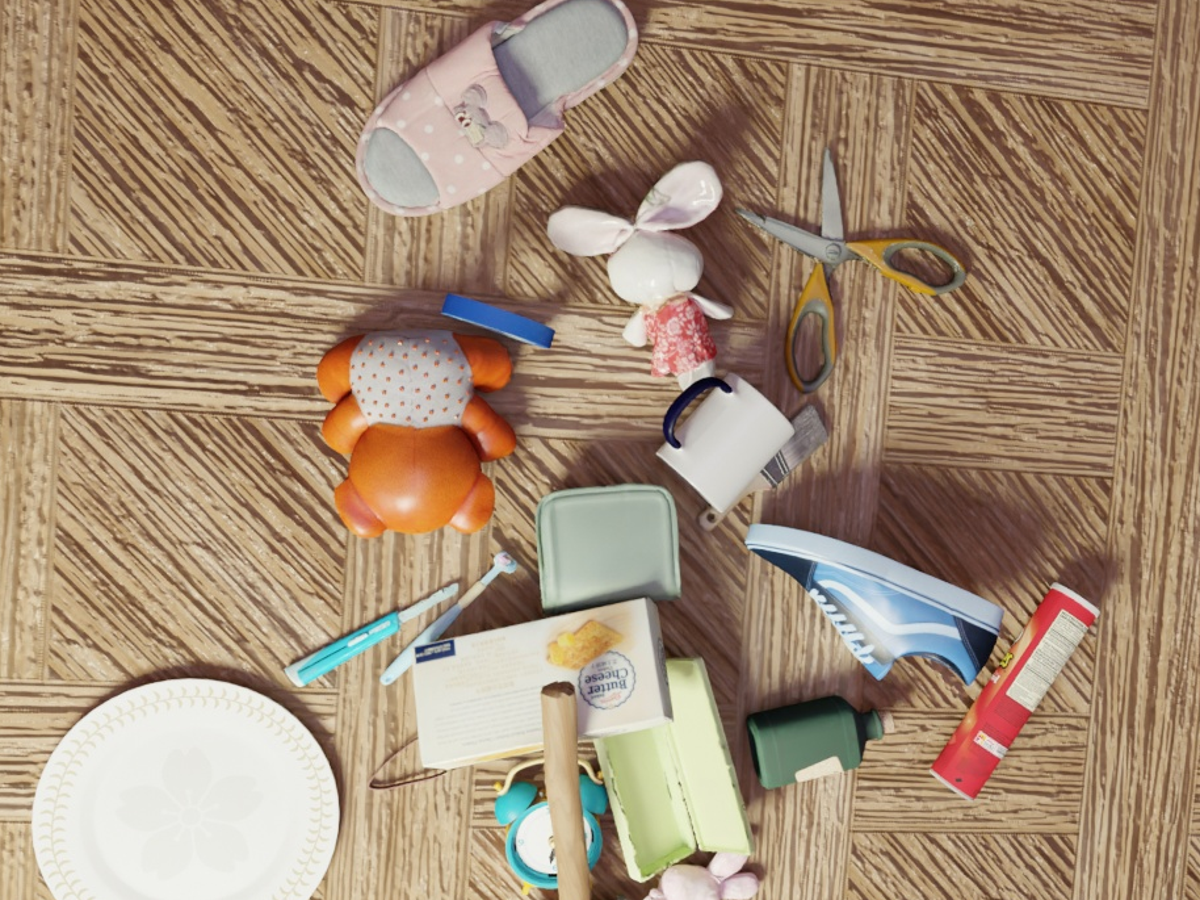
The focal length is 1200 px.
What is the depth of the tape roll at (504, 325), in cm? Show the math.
Edge pixels: (443, 302), (552, 339)
True size parallel to the image plane ≈ 9.7 cm
Apparent size = √((552 − 443)² + (339 − 302)²) = 115 px
Distance from the camera = focal length × true size ÷ apparent size = 1200 × 9.7 ÷ 115 = 101.2 cm
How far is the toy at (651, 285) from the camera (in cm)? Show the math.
Edge pixels: (685, 161), (685, 388)
True size parallel to the image plane ≈ 19.6 cm
Apparent size = 388 − 161 = 227 px
Distance from the camera = focal length × true size ÷ apparent size = 1200 × 19.6 ÷ 227 = 103.6 cm
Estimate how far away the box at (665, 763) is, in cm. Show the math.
Edge pixels: (669, 658), (721, 851)
True size parallel to the image plane ≈ 17.9 cm
Apparent size = √((721 − 669)² + (851 − 658)²) = 200 px
Distance from the camera = focal length × true size ÷ apparent size = 1200 × 17.9 ÷ 200 = 107.4 cm
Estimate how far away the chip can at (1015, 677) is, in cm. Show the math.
Edge pixels: (1078, 595), (948, 788)
True size parallel to the image plane ≈ 22.1 cm
Apparent size = √((1078 − 948)² + (788 − 595)²) = 233 px
Distance from the camera = focal length × true size ÷ apparent size = 1200 × 22.1 ÷ 233 = 113.8 cm
